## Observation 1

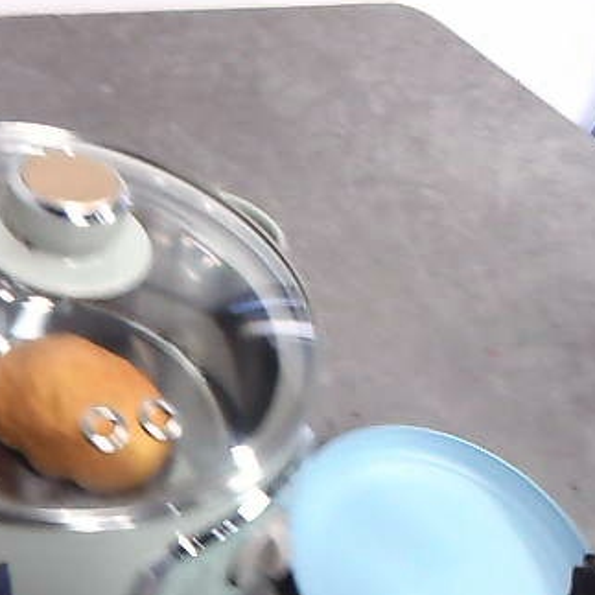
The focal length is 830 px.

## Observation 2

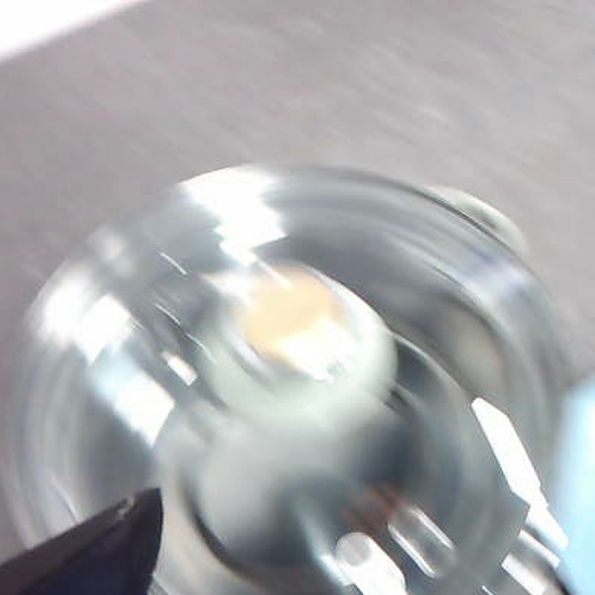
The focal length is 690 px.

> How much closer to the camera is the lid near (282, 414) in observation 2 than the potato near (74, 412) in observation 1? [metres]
0.101 m
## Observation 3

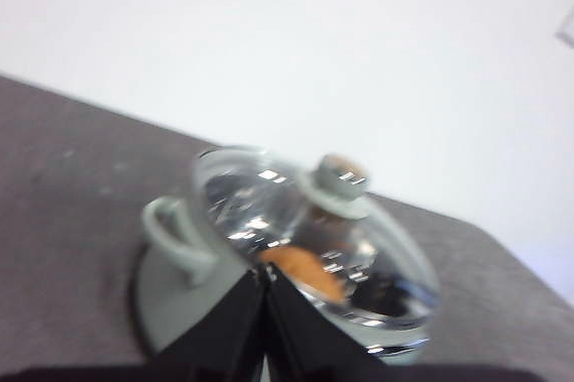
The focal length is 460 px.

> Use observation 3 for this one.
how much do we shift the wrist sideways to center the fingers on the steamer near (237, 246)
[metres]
0.018 m to the left
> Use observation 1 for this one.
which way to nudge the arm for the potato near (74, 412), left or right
left
